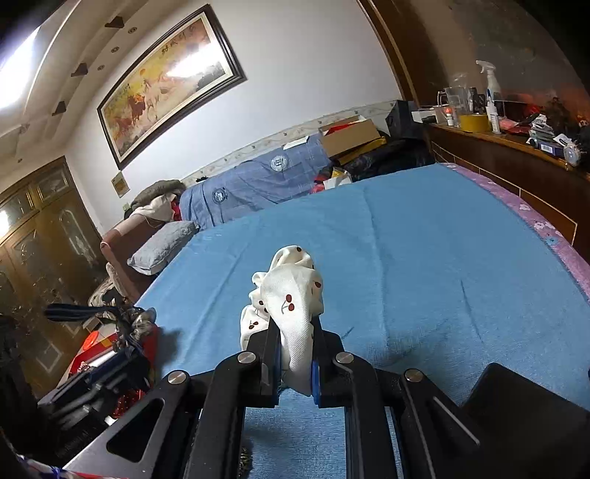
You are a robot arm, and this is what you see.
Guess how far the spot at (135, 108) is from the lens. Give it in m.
1.612 m.
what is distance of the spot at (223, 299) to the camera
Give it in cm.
36.0 cm.
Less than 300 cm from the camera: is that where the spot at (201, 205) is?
Yep.
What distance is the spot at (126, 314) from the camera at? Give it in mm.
289 mm.
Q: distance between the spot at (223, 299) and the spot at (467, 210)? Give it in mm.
444 mm.
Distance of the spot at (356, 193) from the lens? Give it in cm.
51.6 cm.
